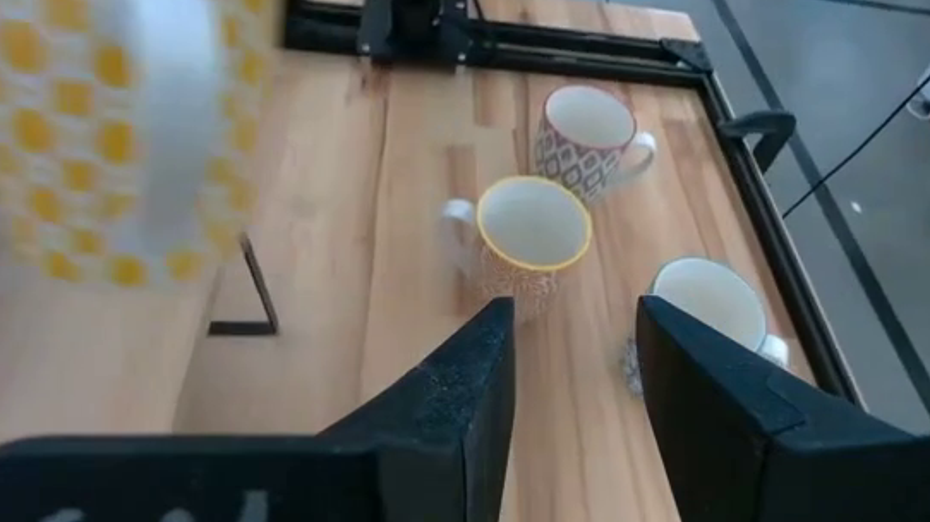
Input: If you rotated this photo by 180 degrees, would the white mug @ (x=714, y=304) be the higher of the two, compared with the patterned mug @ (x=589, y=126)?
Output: yes
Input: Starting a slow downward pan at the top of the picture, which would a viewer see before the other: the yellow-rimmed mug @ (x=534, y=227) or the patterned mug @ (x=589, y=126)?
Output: the patterned mug
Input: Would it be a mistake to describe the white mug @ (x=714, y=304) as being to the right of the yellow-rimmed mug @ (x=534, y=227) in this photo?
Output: no
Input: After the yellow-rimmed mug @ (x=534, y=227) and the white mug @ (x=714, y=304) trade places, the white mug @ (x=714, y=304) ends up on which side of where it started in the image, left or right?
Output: left
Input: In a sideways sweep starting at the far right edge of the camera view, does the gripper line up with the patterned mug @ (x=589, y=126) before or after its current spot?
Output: before
